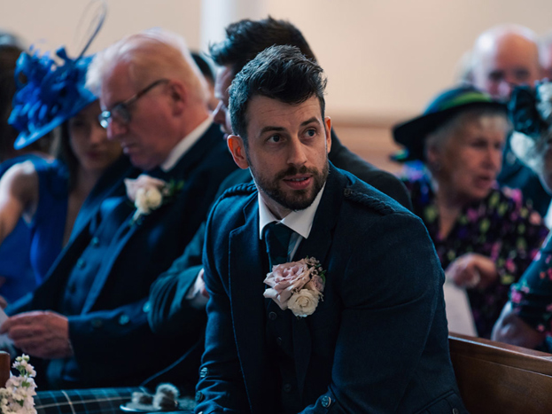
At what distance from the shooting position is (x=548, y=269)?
15.3ft

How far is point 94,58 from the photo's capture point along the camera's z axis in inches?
254

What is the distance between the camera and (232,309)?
3.83 metres

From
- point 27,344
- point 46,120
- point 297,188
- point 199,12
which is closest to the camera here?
point 297,188

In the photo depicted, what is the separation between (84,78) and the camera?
6448 millimetres

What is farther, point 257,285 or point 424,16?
point 424,16

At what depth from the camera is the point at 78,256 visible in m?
6.09

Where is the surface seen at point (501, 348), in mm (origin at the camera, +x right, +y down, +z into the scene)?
(577, 362, 3896)

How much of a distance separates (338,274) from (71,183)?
3.43 m

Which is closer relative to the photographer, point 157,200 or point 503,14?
point 157,200

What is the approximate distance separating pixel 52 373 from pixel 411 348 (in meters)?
2.51

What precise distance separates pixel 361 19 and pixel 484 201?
22.8ft

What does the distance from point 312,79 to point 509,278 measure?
3.13 m

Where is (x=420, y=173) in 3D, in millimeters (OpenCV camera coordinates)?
(705, -164, 7458)

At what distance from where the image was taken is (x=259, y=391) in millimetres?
3826

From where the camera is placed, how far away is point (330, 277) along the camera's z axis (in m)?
3.52

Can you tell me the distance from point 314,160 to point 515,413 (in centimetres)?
85

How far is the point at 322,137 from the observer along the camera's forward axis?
355 cm

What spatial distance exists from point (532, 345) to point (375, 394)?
161cm

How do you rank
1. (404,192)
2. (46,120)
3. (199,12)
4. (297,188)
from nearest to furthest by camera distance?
(297,188), (404,192), (46,120), (199,12)

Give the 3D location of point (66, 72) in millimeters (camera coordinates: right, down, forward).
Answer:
(-881, -567, 6437)

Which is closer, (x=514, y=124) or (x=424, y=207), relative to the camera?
(x=514, y=124)

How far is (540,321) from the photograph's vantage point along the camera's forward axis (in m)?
4.77
